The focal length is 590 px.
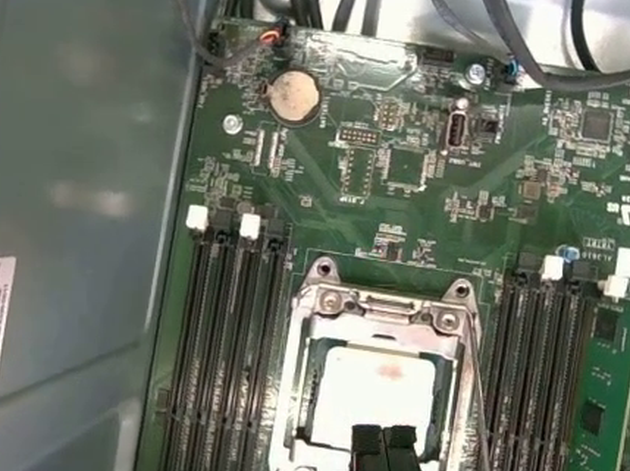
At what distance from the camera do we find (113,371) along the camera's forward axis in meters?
0.208

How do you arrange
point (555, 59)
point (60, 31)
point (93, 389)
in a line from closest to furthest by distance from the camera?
point (60, 31)
point (93, 389)
point (555, 59)

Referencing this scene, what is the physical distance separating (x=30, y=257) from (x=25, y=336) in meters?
0.021

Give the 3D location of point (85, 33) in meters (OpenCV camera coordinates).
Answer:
(-0.059, -0.052, 0.152)

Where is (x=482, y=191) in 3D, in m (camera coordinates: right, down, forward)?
(0.067, -0.018, 0.230)

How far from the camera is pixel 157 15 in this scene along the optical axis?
7.68 inches

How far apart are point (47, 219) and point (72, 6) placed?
5.3 cm

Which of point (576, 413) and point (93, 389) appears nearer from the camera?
point (93, 389)

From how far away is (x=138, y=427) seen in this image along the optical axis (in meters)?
0.240

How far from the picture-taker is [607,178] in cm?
22.7

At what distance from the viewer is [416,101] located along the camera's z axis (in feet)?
0.766

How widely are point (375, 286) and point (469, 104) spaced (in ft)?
0.264

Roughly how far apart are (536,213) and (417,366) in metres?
0.077

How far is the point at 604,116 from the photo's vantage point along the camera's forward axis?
0.746ft

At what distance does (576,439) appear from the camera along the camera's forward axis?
215 mm

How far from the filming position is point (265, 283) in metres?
0.236

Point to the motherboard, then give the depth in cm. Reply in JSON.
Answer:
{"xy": [398, 184], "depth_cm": 23.3}

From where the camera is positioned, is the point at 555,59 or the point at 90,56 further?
the point at 555,59
